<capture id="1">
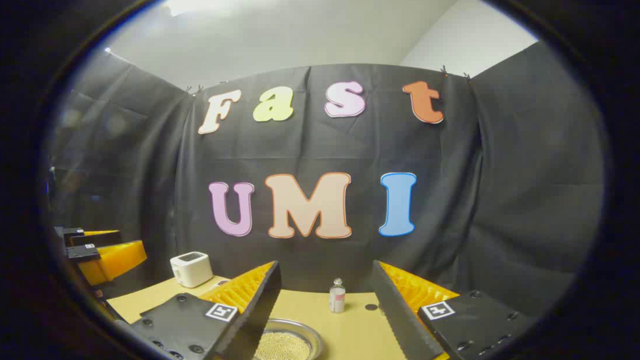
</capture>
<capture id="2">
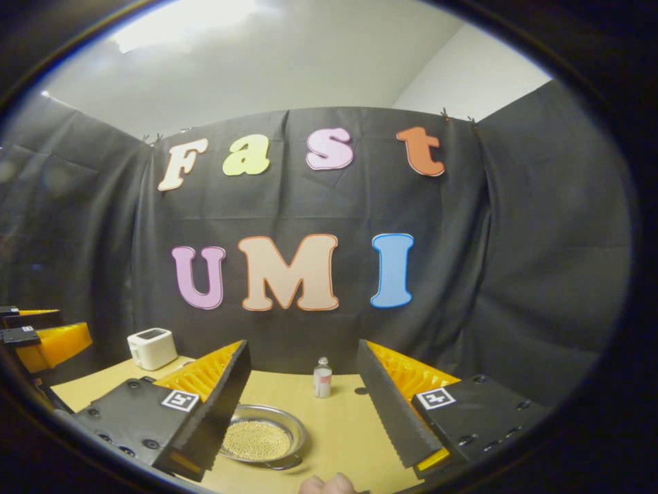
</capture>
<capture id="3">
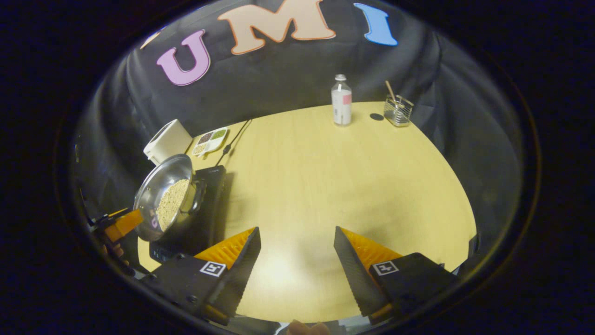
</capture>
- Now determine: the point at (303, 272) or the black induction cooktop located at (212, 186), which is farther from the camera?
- The black induction cooktop located at (212, 186).
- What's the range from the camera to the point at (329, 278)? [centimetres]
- 19.2 centimetres.
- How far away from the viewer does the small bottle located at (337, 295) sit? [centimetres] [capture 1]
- 56.4 centimetres.
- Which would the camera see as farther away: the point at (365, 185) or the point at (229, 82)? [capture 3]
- The point at (229, 82).
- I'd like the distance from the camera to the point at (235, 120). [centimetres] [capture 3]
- 59.0 centimetres.
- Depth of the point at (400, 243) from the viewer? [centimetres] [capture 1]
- 73.6 centimetres.
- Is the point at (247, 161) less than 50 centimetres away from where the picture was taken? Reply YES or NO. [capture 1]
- NO.
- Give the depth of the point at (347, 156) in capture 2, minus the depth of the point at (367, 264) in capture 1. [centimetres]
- 13.0 centimetres.
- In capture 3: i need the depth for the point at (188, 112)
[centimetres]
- 50.0 centimetres.
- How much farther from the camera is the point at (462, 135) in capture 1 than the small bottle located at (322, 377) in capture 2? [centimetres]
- 16.7 centimetres.
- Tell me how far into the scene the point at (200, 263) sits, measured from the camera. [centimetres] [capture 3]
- 6.2 centimetres.
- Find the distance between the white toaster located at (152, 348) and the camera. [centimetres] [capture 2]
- 55.1 centimetres.
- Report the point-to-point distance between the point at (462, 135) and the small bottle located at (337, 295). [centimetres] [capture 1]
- 104.7 centimetres.
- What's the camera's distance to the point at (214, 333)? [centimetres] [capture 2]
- 75.2 centimetres.
